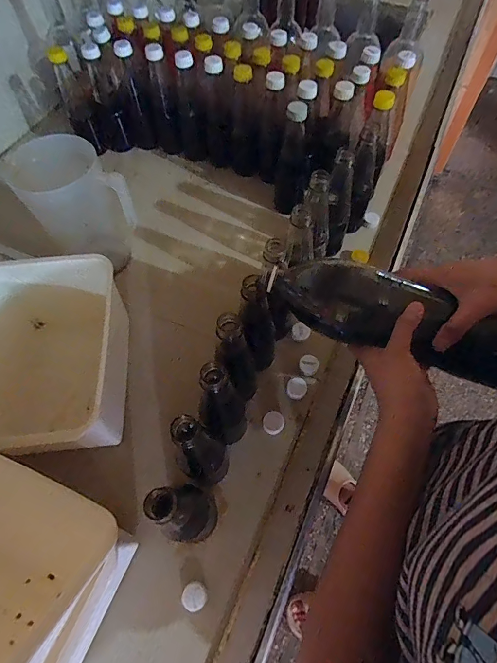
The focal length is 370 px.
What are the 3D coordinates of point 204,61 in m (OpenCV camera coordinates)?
(-0.081, -0.493, 0.688)

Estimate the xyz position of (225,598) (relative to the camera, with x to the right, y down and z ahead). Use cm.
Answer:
(-3.0, 34.6, 48.4)

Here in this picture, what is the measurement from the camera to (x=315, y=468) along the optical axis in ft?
1.673

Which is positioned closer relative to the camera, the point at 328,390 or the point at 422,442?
the point at 422,442

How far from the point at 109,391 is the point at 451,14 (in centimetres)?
152.0

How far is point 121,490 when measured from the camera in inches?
20.53

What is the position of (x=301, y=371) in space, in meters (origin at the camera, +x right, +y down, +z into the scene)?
(0.086, 0.065, 0.603)

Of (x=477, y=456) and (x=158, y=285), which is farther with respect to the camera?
(x=158, y=285)

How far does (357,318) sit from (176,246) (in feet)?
1.484

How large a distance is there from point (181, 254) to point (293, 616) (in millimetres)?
1073

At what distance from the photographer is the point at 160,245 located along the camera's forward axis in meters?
0.741

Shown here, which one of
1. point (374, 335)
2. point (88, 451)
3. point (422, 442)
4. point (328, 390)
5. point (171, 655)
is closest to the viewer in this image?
point (422, 442)

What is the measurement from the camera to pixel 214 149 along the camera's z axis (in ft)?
2.679

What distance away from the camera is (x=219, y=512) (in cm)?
51.9

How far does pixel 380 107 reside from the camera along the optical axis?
2.062 ft

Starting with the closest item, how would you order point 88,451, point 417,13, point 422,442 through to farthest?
1. point 422,442
2. point 88,451
3. point 417,13

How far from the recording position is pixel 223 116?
0.751m

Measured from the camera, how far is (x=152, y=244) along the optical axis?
74.3 cm

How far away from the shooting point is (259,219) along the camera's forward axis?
2.526 ft

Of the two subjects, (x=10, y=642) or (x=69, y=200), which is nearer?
(x=10, y=642)

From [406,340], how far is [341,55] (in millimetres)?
621

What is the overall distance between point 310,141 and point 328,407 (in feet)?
1.621

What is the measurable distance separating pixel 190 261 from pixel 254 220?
0.161 m
